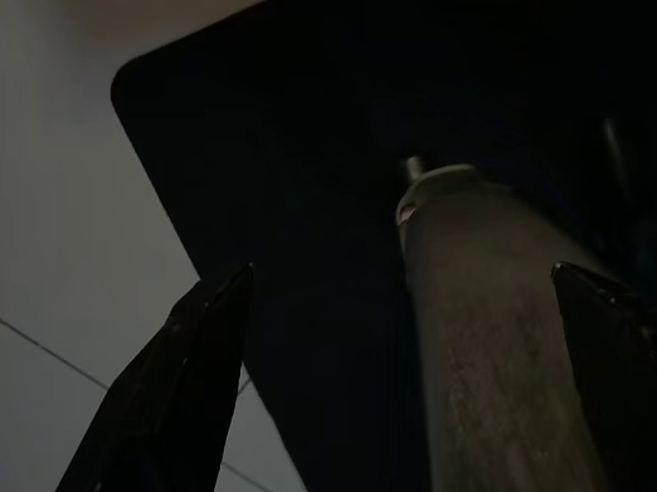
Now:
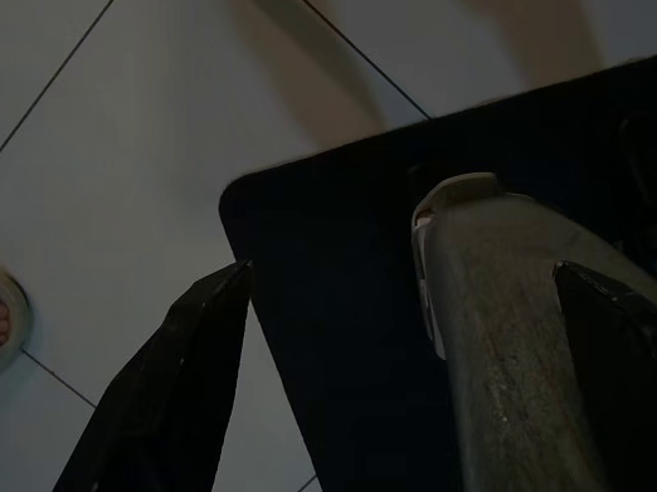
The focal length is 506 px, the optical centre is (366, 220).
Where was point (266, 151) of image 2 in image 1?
[152, 30]
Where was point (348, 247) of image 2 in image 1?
[246, 122]
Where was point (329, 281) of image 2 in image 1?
[231, 160]
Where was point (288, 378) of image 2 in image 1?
[202, 269]
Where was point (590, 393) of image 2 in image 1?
on the gripper
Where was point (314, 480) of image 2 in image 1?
hidden
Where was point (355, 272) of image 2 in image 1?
[257, 148]
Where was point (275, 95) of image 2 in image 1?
out of view
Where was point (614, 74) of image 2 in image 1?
out of view
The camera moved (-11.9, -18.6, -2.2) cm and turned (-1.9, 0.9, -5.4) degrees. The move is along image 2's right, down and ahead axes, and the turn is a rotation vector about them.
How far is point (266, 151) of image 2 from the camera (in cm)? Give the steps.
In image 1: (152, 30)
Lens distortion: small
With the camera's turn undone = (152, 30) rotated by (1.9, -0.9, 5.4) degrees = (160, -11)
Parallax in y = -11 - 151 = -162 px
Pixels from centre = -11 - 220 = -231 px
Depth = (focal length × move down - pixels from centre × move ahead) / parallax = (506 × (-18.6) - (-231) × (-2.2)) / (-162) = (-9411.6 - 508.2) / (-162) = -9919.8 / (-162) = 61.2 cm
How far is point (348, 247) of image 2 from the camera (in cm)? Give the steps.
In image 1: (246, 122)
Lens distortion: small
With the camera's turn undone = (246, 122) rotated by (1.9, -0.9, 5.4) degrees = (247, 93)
Parallax in y = 93 - 247 = -154 px
Pixels from centre = 93 - 220 = -127 px
Depth = (focal length × move down - pixels from centre × move ahead) / parallax = (506 × (-18.6) - (-127) × (-2.2)) / (-154) = (-9411.6 - 279.4) / (-154) = -9691 / (-154) = 62.9 cm
